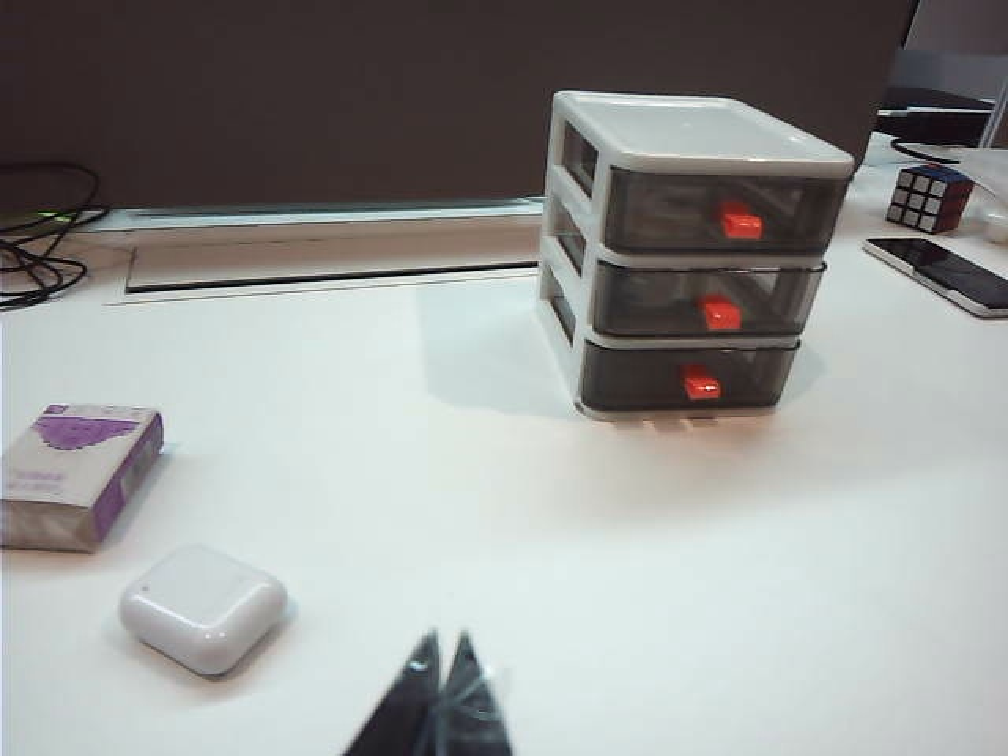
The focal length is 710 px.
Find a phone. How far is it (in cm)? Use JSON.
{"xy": [967, 284], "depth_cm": 65.1}
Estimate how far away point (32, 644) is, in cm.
27.1
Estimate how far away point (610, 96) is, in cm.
48.3
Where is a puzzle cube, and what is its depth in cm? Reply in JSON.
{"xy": [933, 192], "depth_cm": 79.2}
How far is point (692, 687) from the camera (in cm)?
27.7
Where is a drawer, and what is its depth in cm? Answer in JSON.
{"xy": [761, 300], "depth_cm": 39.6}
